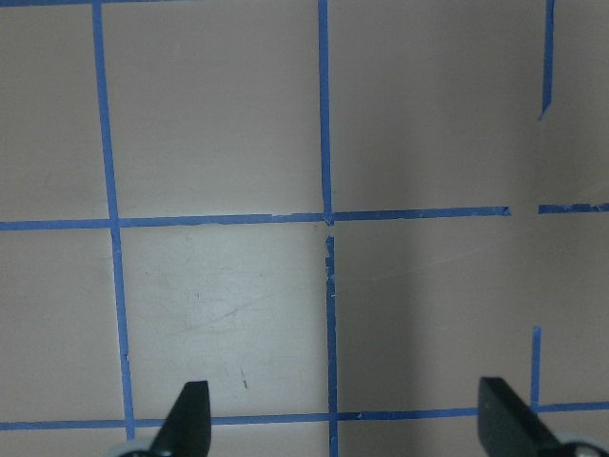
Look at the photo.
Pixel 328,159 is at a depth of 48.6 cm.
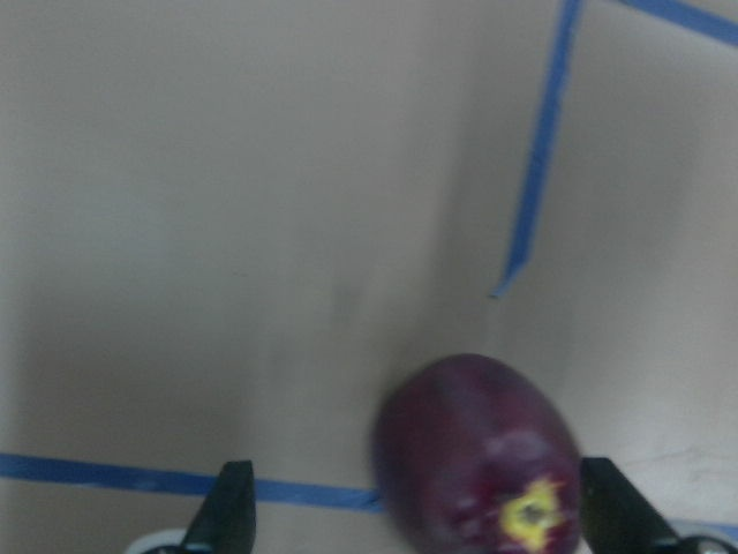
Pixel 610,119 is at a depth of 22.6 cm.
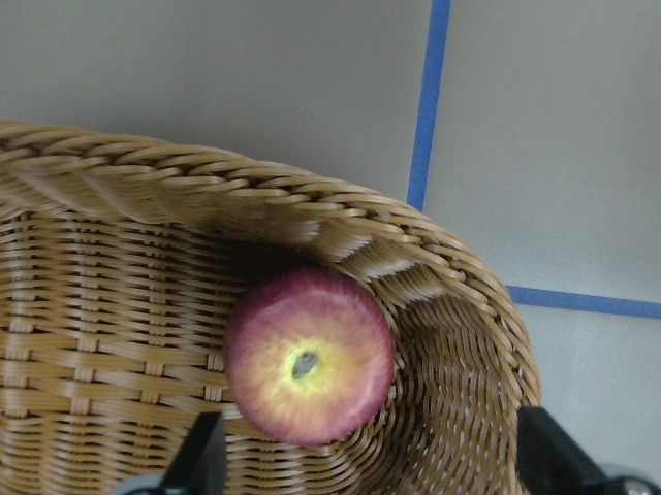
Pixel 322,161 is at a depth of 27.6 cm.
